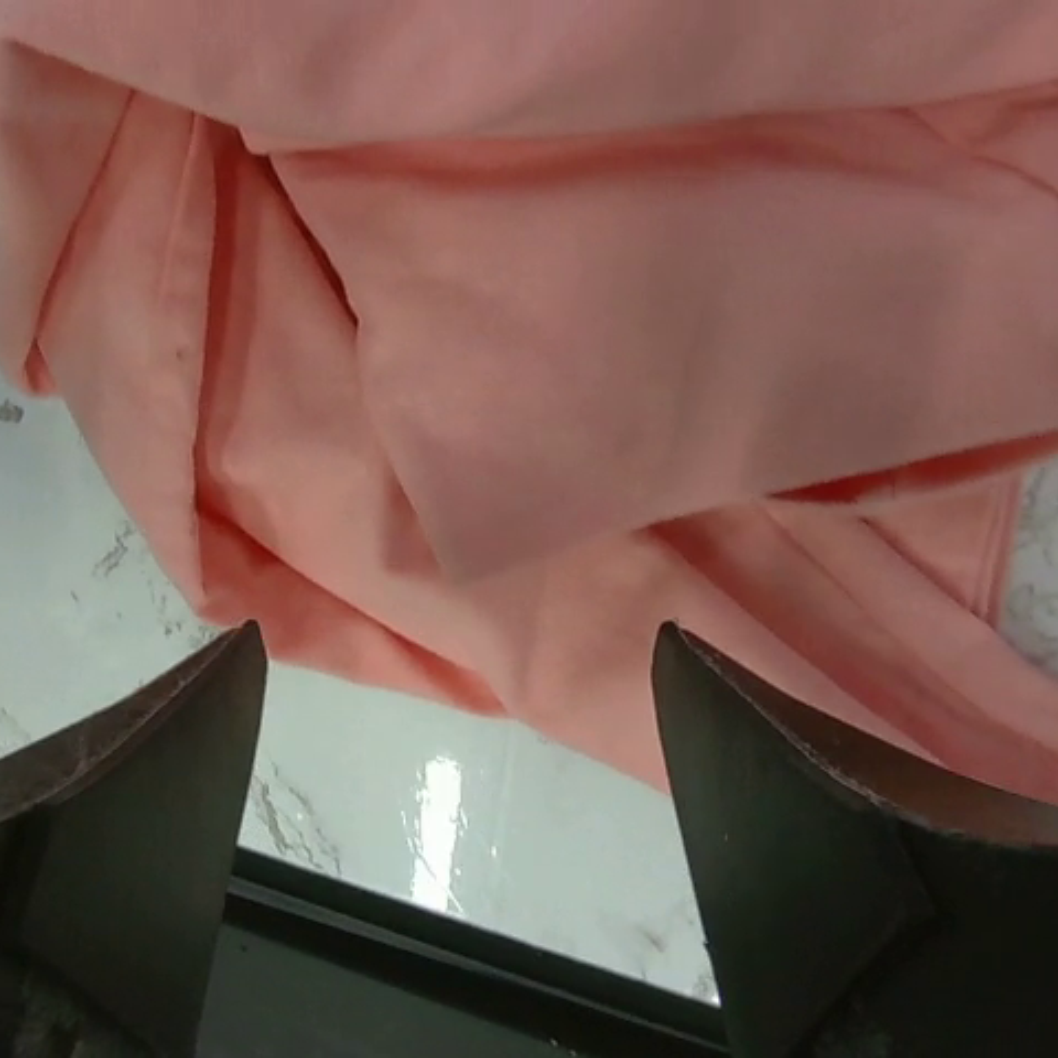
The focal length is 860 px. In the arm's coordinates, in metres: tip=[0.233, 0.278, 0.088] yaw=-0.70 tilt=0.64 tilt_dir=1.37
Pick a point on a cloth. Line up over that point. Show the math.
Cloth: at (488, 340)
Where the gripper would land: (512, 583)
Error right in the picture ~ -0.006 m
Error up in the picture ~ 0.050 m
Picture right, in the arm's axes = (cos(yaw), sin(yaw)) = (cos(-0.70), sin(-0.70)) = (0.765, -0.644)
Picture up, in the arm's axes = (-sin(yaw), cos(yaw)) = (0.644, 0.765)
Move = error right * picture right + error up * picture up = -0.006 * (0.765, -0.644) + 0.050 * (0.644, 0.765) = (0.028, 0.042) m
Target = tip + move = (0.233, 0.278) + (0.028, 0.042) = (0.261, 0.320) m
Length of the move = sqrt(0.028**2 + 0.042**2) = 0.050 m
Lined up before the move (within 0.02 m)? 0.050 >= 0.02, so no
